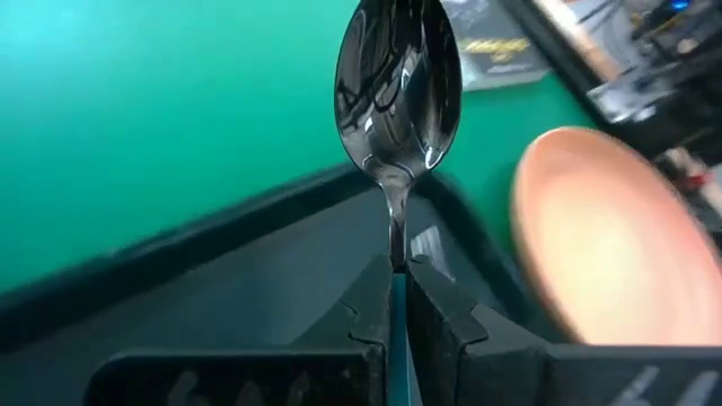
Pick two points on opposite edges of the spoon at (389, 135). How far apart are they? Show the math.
Physical size ≈ 3.5 cm
Edge pixels: (340, 135), (454, 135)
Size in the image = 454 − 340 = 114 px
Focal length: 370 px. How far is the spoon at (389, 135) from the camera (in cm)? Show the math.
Depth = focal length × physical size / size in the image = 370 × 3.5 / 114 = 11.4 cm
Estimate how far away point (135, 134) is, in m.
0.228
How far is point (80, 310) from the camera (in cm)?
17.3
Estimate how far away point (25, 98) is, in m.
0.214
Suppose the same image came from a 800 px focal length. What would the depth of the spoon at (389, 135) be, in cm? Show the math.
Depth = focal length × physical size / size in the image = 800 × 3.5 / 114 = 24.6 cm
